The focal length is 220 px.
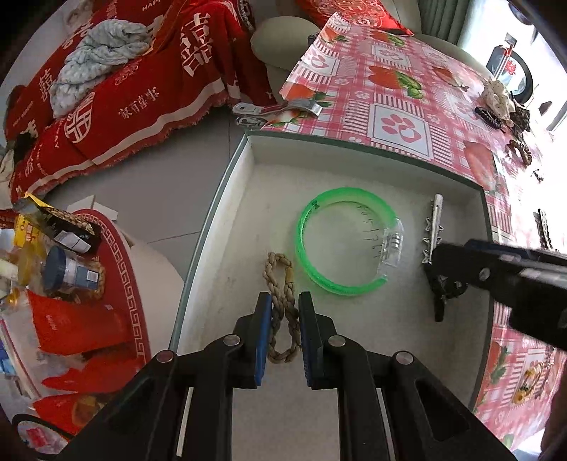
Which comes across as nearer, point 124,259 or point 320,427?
point 320,427

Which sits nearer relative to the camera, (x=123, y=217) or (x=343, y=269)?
(x=343, y=269)

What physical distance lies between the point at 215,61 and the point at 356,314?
874mm

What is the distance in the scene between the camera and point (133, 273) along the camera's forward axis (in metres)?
0.376

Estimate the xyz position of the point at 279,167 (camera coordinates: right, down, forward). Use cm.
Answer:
(-0.5, -6.1, 17.3)

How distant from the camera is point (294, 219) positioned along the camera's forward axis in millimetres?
158

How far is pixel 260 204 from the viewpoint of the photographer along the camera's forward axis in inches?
6.48

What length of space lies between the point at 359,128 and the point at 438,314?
0.607ft

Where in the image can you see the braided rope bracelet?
[280,283]

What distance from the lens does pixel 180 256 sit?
2.438ft

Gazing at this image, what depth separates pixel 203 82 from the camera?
62.4 cm

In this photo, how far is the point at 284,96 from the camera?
8.20 inches

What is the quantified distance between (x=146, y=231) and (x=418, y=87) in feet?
3.236

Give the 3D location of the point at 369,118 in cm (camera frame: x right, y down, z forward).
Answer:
(9.1, -13.4, 19.8)

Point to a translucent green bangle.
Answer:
(342, 244)

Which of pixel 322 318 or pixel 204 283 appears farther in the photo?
pixel 204 283

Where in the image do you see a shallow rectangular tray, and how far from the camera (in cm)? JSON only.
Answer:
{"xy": [354, 156], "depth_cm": 15.1}

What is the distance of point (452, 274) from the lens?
0.095 metres

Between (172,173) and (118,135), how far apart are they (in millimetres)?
373

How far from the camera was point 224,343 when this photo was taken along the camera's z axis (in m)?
0.076
